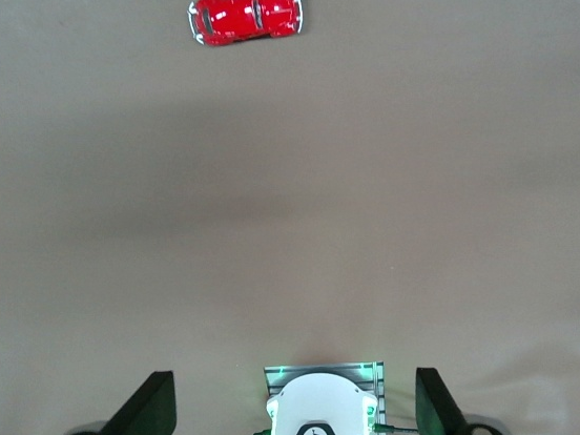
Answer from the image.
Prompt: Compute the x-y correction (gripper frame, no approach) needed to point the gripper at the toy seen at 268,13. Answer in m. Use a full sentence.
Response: The alignment correction needed for the toy seen at 268,13 in the gripper's frame is 0.046 m left and 0.251 m up.

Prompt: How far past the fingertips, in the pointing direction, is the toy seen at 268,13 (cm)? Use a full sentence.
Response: Projected onto the approach axis, the distance from the fingertips to the toy seen at 268,13 comes to 26.5 cm.

